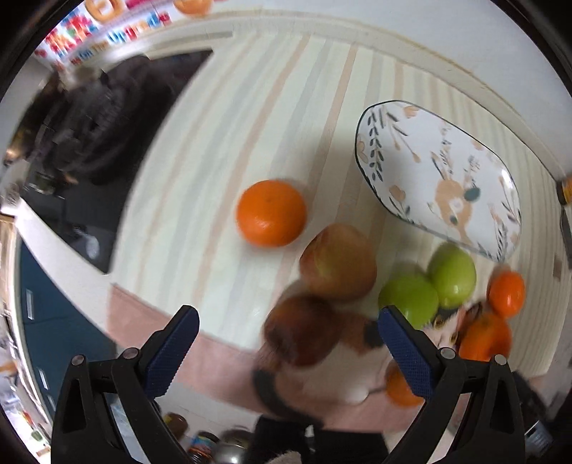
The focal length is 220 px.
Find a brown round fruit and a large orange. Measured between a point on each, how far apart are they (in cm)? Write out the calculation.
Brown round fruit: pixel (338, 268), depth ≈ 15.8 cm
Large orange: pixel (271, 210), depth ≈ 17.0 cm
Gap in the image plane ≈ 6.7 cm
Depth gap = 17.0 − 15.8 = 1.2 cm
Straight-line distance = √(gap in the image plane² + depth gap²) = √(6.7² + 1.2²) = 6.8 cm
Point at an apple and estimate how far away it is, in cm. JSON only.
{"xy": [451, 271], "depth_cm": 16.8}
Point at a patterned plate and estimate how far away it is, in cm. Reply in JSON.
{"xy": [433, 176], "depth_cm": 20.5}
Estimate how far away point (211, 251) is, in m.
0.218
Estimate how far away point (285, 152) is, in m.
0.224
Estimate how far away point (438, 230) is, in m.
0.194
